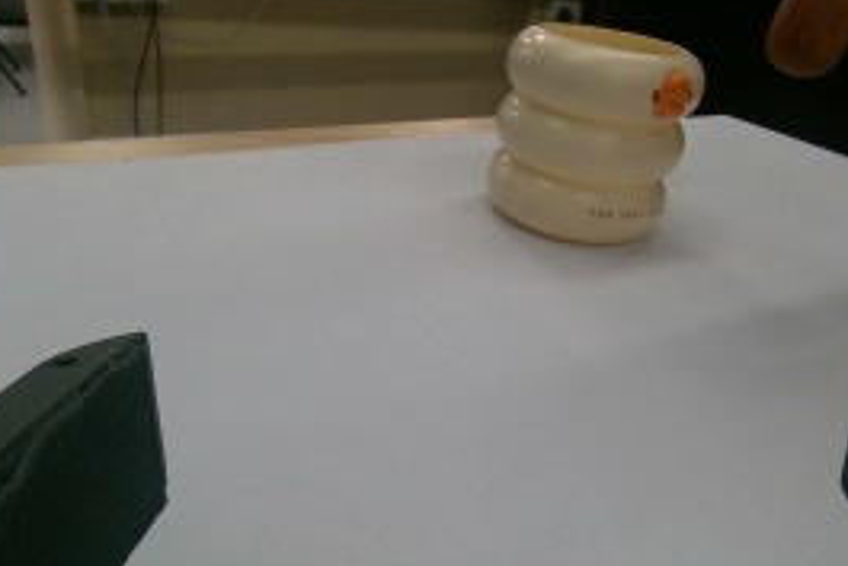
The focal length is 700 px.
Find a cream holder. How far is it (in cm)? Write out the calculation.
Position in the image: (590, 139)
Endpoints: (496, 118), (682, 151)
Size in the image = sqrt((682 - 496)^2 + (151 - 118)^2) = 189 px
Real size: about 9.9 cm
Depth = focal length * real size / size in the image = 700 * 9.9 / 189 = 36.7 cm
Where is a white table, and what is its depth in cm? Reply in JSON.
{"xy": [392, 442], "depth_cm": 22.1}
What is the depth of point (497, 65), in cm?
184.4
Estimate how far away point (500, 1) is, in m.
1.761
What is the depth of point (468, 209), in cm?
39.7
